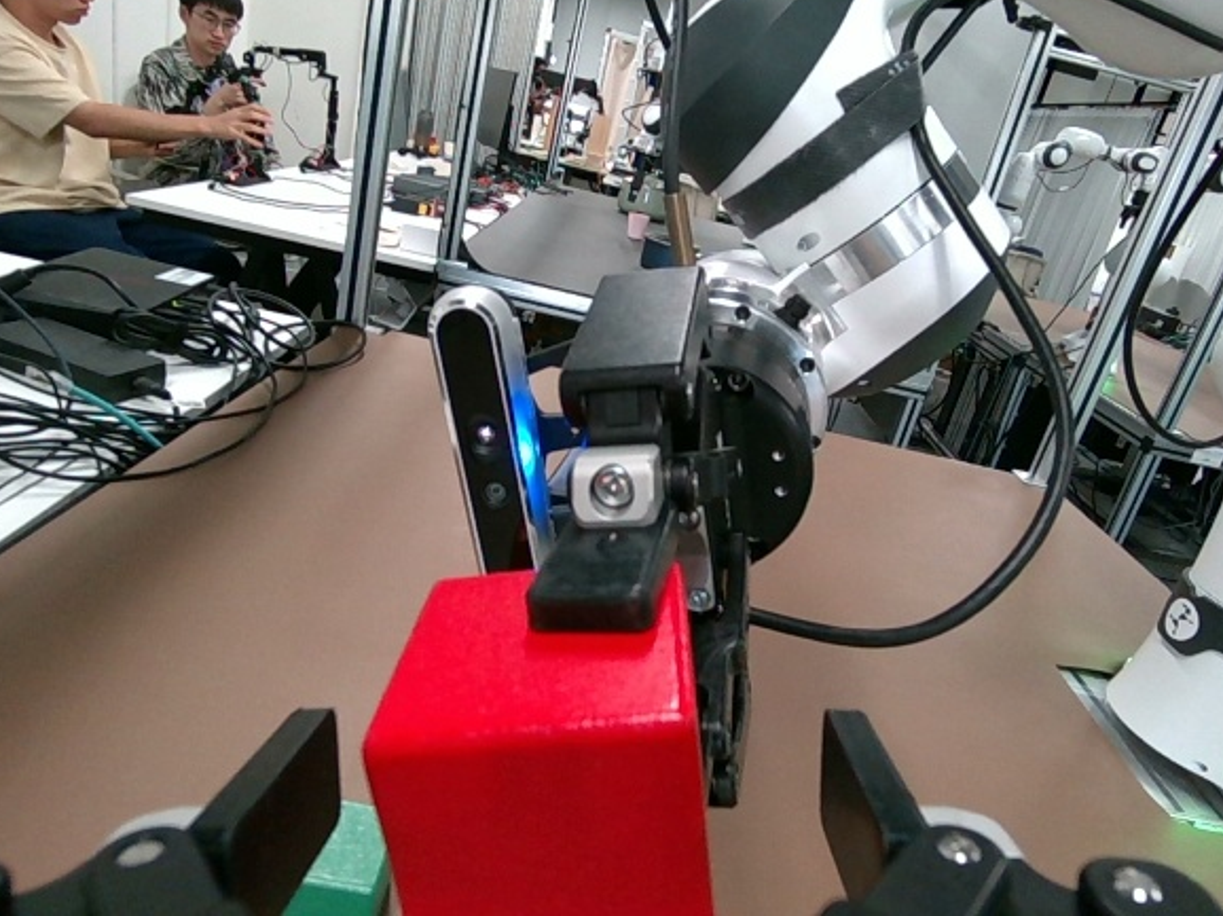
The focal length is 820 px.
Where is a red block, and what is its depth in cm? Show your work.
Location: (536, 768)
Opposite edges: (364, 747), (699, 743)
Apparent size = sqrt((699 - 364)**2 + (747 - 743)**2) = 335 px
Actual size ~ 6.1 cm
Depth = focal length * actual size / apparent size = 820 * 6.1 / 335 = 14.9 cm
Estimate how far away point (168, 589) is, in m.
0.628
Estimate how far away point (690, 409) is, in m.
0.224
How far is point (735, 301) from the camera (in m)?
0.353
